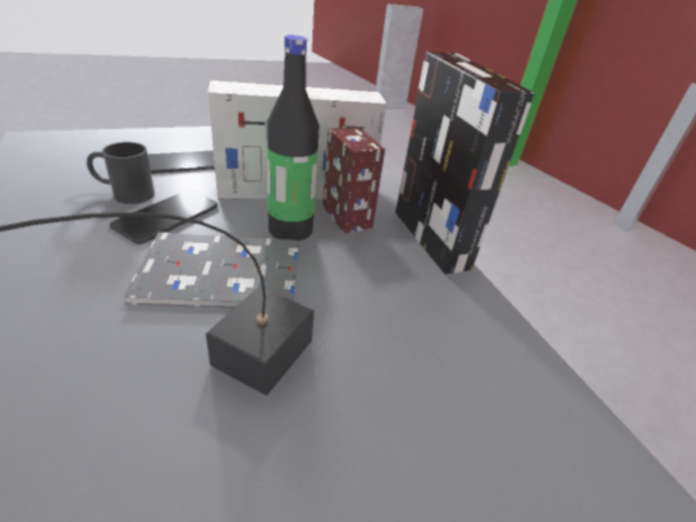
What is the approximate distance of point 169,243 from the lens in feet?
2.154

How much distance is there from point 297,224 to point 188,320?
0.226 m

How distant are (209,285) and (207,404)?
178mm

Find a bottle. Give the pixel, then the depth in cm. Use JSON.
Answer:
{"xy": [292, 150], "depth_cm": 61.4}

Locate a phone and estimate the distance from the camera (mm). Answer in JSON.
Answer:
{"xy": [181, 161], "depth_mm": 875}

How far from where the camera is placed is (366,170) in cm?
68.5

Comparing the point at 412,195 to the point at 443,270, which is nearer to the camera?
the point at 443,270

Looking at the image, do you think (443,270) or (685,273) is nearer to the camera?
(443,270)

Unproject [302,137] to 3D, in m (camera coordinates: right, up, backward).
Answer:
(-0.063, 0.175, -0.605)

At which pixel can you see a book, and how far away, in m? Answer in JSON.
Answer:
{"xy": [211, 270], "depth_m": 0.618}

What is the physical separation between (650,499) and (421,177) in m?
0.508

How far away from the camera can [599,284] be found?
215.4 cm

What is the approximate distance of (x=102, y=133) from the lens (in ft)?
3.138

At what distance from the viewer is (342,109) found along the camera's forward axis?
72.8 centimetres

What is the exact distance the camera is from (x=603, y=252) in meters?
2.400

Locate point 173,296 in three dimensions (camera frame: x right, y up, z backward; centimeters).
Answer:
(-22.6, -4.5, -57.1)

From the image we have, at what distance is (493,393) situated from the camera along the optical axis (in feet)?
1.678

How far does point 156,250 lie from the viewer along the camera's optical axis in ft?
2.106

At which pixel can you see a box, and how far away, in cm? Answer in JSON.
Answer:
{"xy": [352, 178], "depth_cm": 68.2}

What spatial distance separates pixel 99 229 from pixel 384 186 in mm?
523
